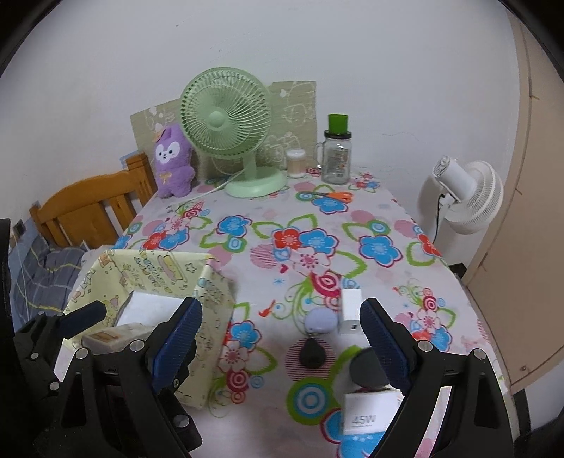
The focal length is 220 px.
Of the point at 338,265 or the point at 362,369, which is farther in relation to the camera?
the point at 338,265

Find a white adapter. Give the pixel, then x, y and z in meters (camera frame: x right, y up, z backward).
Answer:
(350, 310), at (0.080, -0.079, -0.229)

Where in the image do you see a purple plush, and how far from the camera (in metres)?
[174, 161], 0.531 metres

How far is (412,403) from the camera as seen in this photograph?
0.134 ft

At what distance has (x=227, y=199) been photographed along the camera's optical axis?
0.534 m

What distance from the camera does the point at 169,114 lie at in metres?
0.521

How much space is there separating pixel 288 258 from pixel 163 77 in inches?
25.16

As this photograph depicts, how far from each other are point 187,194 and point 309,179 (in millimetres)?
360

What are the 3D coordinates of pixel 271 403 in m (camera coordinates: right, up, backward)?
(-0.009, -0.173, -0.184)

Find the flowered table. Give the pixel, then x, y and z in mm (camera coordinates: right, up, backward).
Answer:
(381, 247), at (180, -10, -357)

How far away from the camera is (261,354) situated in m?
0.232

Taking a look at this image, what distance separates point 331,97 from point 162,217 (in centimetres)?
58.4

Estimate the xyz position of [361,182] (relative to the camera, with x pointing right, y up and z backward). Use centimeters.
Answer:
(22.8, 16.4, -56.2)

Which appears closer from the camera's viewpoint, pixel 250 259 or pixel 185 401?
pixel 185 401

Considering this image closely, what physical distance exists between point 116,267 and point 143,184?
1.541ft

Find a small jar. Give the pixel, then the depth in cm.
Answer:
(295, 162), 58.3 cm

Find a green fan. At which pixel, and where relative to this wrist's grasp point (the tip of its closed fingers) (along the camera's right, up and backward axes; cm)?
(225,127), offset (-11.1, 26.6, -25.5)

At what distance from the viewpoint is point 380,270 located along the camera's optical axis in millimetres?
317

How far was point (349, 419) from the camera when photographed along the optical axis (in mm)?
143

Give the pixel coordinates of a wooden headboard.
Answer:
(88, 208)

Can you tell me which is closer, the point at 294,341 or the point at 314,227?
the point at 294,341

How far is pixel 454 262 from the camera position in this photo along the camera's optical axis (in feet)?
3.377

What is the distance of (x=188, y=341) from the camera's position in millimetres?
90
